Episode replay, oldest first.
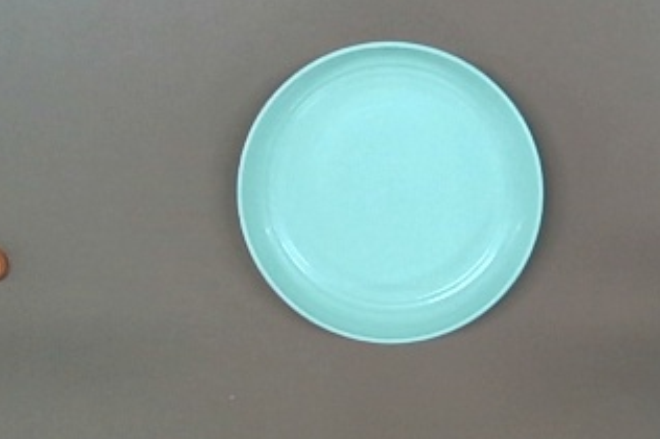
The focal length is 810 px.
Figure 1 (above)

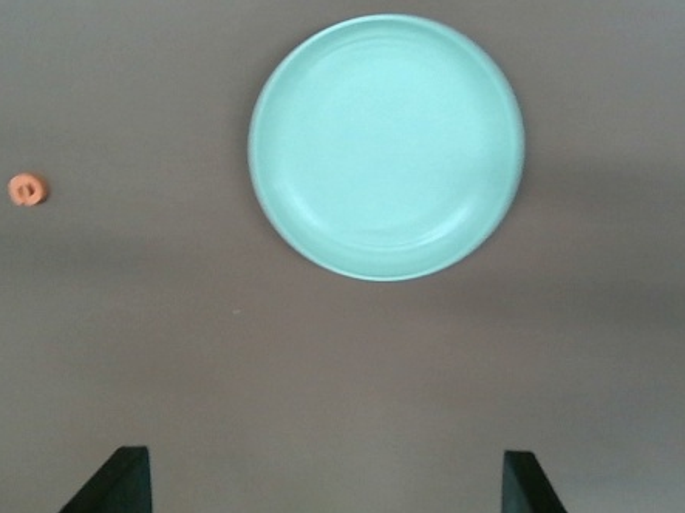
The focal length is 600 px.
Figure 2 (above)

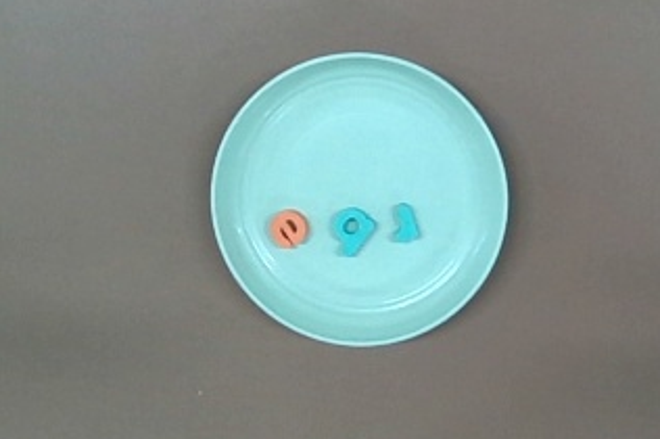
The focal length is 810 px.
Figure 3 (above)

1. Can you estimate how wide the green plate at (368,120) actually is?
about 19.9 cm
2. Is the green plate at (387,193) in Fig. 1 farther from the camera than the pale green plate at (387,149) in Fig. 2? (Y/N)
Y
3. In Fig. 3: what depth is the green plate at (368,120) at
about 55.2 cm
